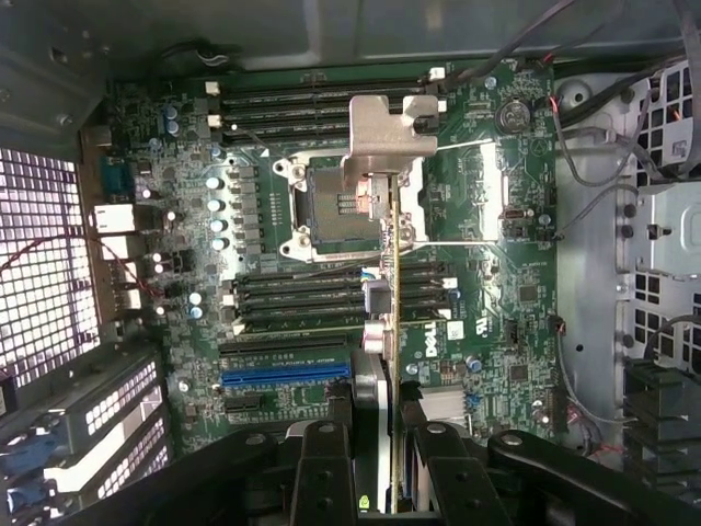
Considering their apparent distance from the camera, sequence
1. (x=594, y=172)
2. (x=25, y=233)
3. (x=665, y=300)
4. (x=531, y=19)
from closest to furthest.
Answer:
(x=25, y=233), (x=531, y=19), (x=665, y=300), (x=594, y=172)

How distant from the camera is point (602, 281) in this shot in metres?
0.322

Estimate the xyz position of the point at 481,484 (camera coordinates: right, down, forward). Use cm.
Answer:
(2.5, 4.1, 8.1)

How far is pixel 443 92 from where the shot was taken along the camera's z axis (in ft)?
0.902

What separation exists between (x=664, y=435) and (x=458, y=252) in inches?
6.31

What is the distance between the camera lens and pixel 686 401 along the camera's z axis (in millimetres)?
243

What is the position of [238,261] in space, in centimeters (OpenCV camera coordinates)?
(-7.7, -0.5, 30.0)

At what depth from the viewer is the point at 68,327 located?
0.779 feet

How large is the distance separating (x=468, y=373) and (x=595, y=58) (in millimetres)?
240

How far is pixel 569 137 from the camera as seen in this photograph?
0.308 m

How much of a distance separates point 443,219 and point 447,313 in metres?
0.065

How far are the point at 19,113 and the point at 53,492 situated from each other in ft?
0.585

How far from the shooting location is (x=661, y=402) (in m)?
0.242

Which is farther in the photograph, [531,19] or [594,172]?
[594,172]

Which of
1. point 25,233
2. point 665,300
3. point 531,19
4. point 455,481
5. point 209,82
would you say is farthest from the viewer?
point 665,300

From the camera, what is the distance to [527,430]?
31.9 centimetres

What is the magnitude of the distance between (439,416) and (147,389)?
0.663 ft

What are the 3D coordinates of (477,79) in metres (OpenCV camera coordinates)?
(0.086, -0.128, 0.290)

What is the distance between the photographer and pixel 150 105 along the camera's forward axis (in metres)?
0.286

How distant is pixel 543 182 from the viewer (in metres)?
0.299

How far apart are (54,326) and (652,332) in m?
0.379

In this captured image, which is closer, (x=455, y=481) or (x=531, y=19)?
(x=455, y=481)
